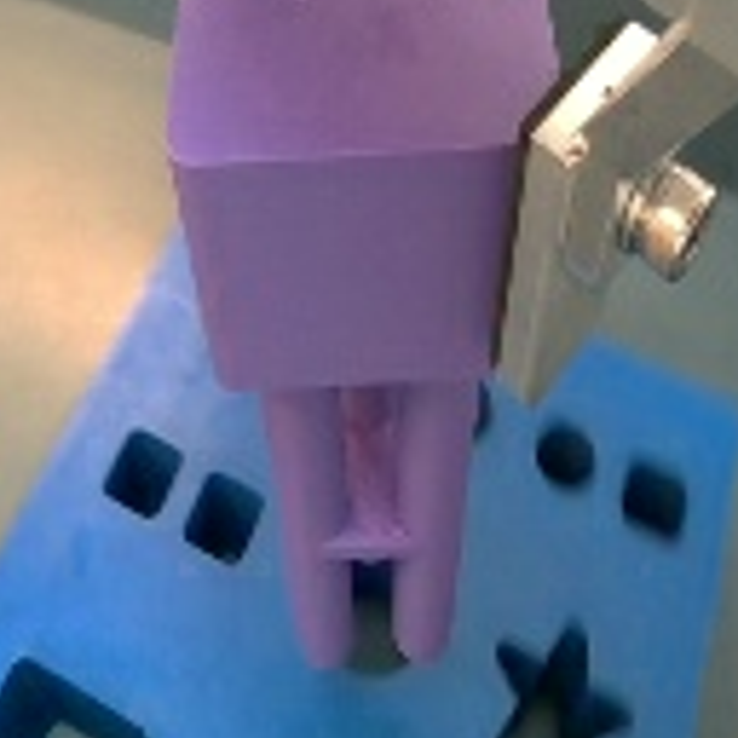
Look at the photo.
(1) Is the spot at <654, 371> nearer the camera than the spot at <291, 291> is?
Solution: no
(2) Estimate the camera's range to the spot at <498, 60>. (in inches) Just the number.
Solution: 4.7
(3) The spot at <147, 487> — depth, in inches? Just the number.
Solution: 13.3
(4) How far is the spot at <585, 360> from me, looking through this camera, in inches? Just the number.
Solution: 13.5
(5) From where this photo was taken, how far away is the spot at <245, 694>, in inches? Just the number.
Solution: 11.1
(6) Would you say the spot at <210, 423> lies more than 10 in from where the camera is?
Solution: yes
(7) Length of the straight line joining the spot at <291, 291> and the spot at <210, 423>, in inches? Just the number.
Solution: 7.9
